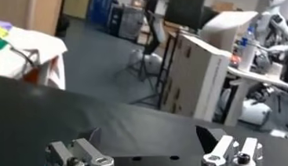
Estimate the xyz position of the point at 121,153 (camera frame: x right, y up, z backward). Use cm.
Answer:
(-4.1, -12.3, -46.0)

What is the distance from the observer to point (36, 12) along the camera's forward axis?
2.076 meters

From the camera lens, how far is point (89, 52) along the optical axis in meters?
4.310

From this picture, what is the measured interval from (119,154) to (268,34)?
2.995 meters

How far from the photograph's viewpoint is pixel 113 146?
0.472m

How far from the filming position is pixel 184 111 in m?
1.609

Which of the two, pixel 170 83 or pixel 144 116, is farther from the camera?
pixel 170 83

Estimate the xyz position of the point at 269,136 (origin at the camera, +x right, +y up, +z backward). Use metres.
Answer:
(0.337, -0.143, -0.702)

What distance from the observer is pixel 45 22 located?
7.554 feet

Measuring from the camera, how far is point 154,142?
20.58 inches

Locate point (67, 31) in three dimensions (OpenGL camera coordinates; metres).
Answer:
(-1.650, 1.093, -5.441)

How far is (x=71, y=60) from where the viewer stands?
11.780 feet

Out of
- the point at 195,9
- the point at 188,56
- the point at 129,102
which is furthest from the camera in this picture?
the point at 129,102

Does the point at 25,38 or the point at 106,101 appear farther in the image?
the point at 25,38

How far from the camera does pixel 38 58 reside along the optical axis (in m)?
0.882

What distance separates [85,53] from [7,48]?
11.034 feet

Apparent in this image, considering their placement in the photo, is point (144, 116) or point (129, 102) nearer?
point (144, 116)

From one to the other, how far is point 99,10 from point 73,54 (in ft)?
12.328

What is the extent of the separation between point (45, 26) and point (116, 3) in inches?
204.09

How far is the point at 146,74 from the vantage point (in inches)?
147.29

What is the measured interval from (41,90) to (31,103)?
7.0 cm

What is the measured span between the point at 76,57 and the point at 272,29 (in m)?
2.651

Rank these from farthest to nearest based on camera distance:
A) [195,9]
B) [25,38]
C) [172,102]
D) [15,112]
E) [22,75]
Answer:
[195,9] → [172,102] → [25,38] → [22,75] → [15,112]
